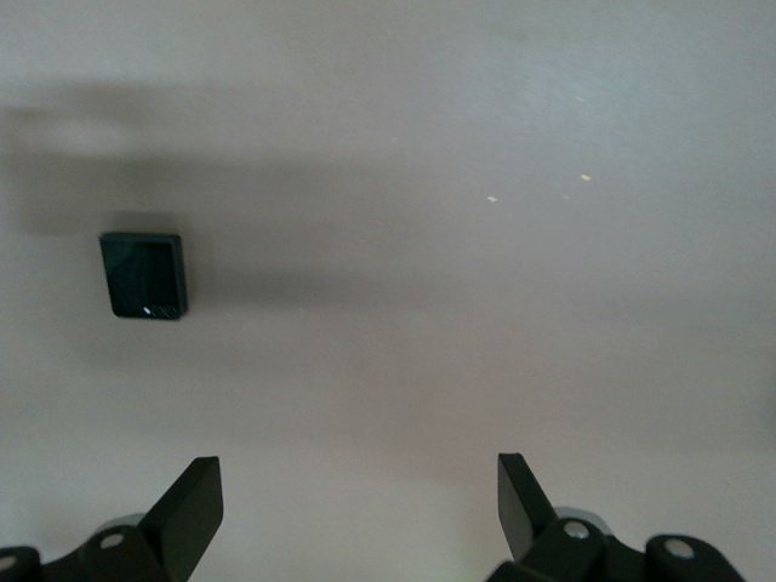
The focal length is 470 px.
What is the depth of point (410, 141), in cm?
40.0
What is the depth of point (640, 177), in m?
0.396
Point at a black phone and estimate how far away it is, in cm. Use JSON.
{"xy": [143, 263], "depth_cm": 43.5}
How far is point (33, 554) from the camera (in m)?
0.099
